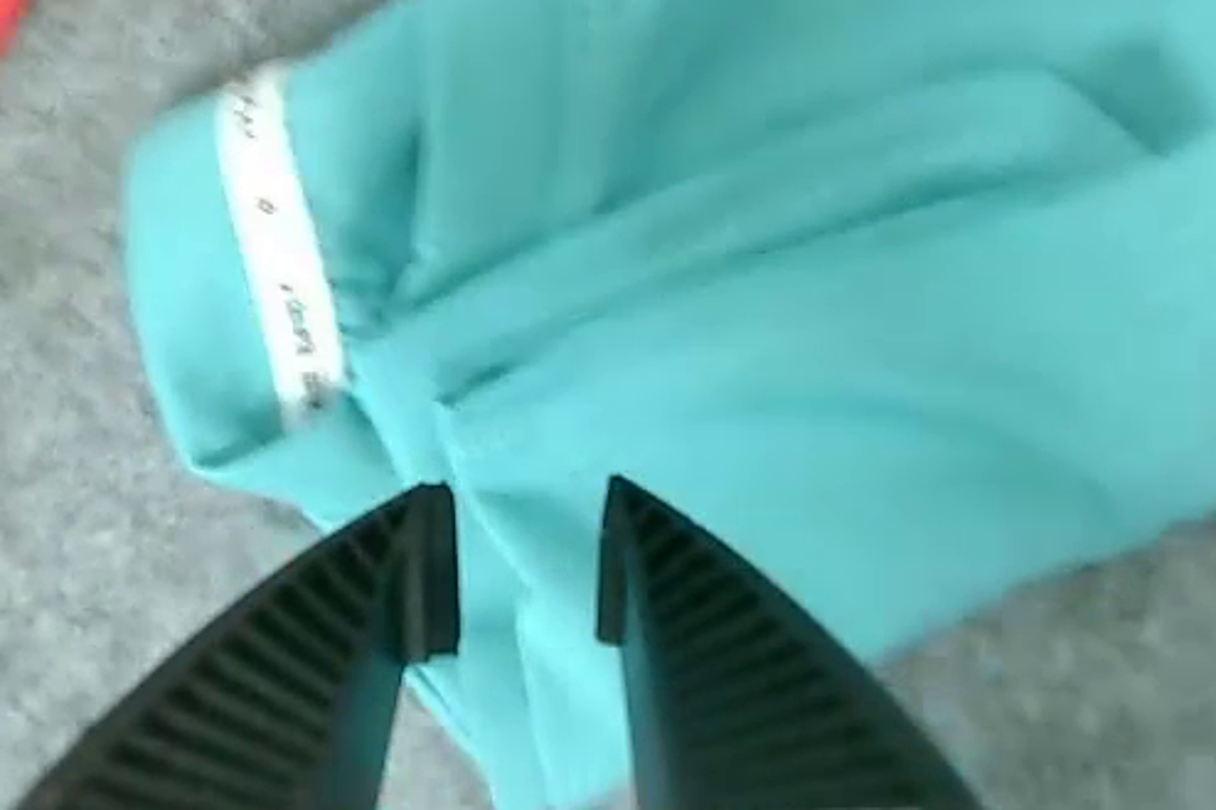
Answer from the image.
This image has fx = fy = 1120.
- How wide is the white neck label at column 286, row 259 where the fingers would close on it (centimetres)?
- 1.2 centimetres
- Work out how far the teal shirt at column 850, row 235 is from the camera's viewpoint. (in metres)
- 0.162 metres
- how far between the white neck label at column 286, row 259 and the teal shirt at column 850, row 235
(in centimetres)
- 8.3 centimetres
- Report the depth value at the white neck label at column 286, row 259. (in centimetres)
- 16.7 centimetres
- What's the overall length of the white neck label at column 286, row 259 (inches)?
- 2.0 inches
